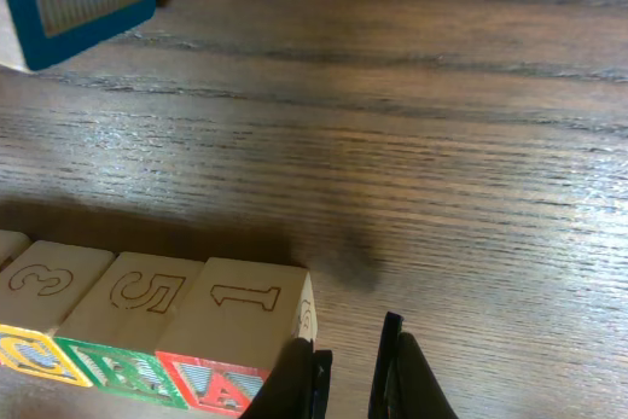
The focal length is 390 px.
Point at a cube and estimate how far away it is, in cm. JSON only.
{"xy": [108, 336], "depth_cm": 9.5}
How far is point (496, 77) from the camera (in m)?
0.065
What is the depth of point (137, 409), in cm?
21.5
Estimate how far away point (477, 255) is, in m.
0.091
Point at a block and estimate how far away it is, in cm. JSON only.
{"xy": [13, 315], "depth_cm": 10.2}
